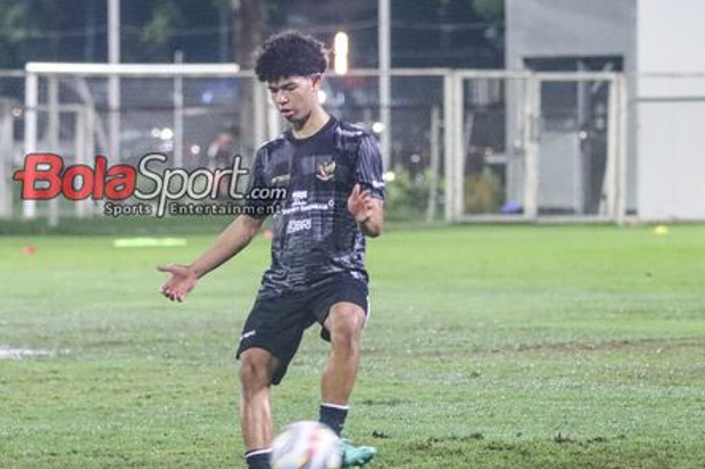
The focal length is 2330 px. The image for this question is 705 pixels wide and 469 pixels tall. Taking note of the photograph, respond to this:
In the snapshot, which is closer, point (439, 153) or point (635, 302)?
point (635, 302)

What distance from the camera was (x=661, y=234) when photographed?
115 feet

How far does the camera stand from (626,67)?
137 feet

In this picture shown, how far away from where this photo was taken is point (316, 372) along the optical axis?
14.6 m

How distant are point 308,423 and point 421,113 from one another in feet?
108

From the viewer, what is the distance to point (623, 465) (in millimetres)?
10002

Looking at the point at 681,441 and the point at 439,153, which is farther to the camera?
the point at 439,153

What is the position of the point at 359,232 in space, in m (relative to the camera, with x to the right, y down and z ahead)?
(0.03, -0.01, 9.01)

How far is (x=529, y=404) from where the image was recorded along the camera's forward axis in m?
12.6

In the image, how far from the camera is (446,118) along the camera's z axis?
3882 centimetres

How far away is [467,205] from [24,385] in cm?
2773

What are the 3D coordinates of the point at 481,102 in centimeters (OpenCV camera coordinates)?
(237, -241, 4266)

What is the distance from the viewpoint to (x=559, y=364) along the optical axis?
14.9 metres

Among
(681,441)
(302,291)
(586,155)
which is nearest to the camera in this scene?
(302,291)

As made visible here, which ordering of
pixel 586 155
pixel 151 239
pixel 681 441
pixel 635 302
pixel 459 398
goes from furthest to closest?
pixel 586 155 → pixel 151 239 → pixel 635 302 → pixel 459 398 → pixel 681 441

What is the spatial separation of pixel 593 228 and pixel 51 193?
892 centimetres

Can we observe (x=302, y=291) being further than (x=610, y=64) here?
No

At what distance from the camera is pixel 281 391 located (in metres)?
13.4

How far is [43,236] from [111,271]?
10141mm

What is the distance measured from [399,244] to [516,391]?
19.6m

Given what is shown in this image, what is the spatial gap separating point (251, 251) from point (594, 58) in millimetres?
13508

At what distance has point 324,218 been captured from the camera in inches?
353

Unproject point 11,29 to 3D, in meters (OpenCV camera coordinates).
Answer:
(-8.36, -5.03, 56.98)
